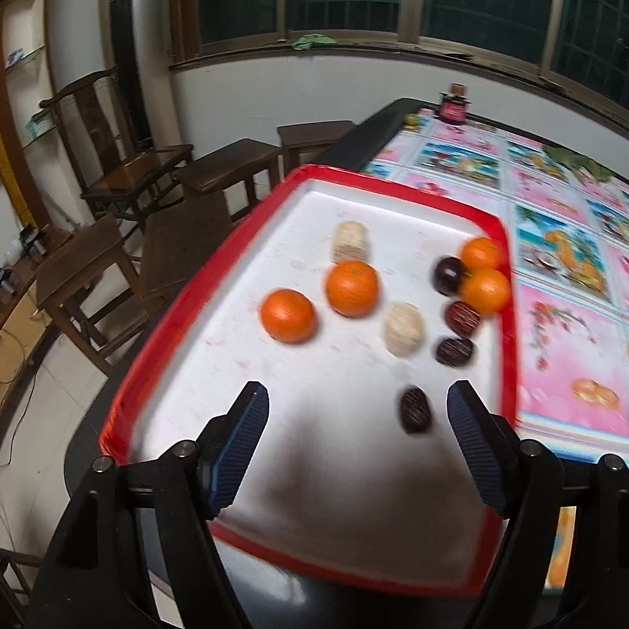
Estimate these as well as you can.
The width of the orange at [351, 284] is 0.033 m.
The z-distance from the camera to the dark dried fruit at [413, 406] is 0.158 m.
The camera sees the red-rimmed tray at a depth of 0.138 m.
